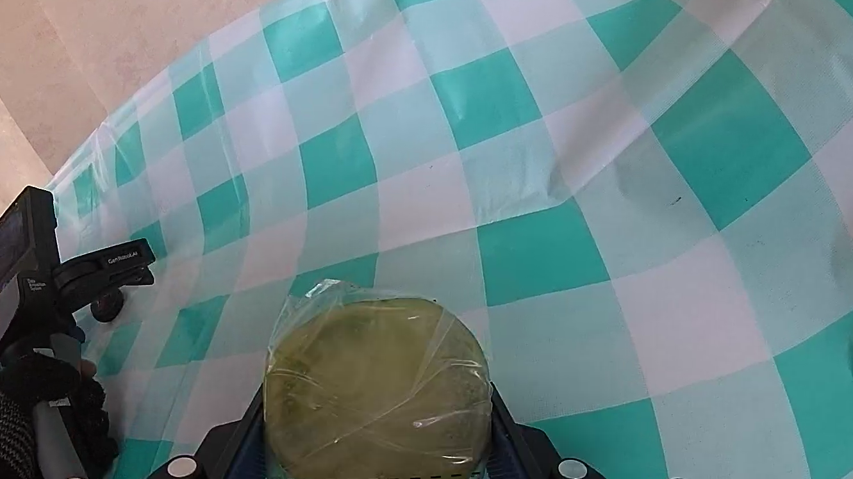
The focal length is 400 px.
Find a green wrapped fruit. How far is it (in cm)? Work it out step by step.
Pixel: (378, 404)
Endpoints: (262, 383), (491, 423)
Size in pixels = √((491 - 262)² + (423 - 383)²) = 232 px
True size ≈ 6.1 cm
Depth = focal length · true size / size in pixels = 400 · 6.1 / 232 = 10.5 cm
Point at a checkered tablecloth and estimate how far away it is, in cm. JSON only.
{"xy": [663, 138], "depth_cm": 12.7}
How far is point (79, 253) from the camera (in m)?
0.39
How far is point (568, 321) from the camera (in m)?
0.14
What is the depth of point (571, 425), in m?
0.12
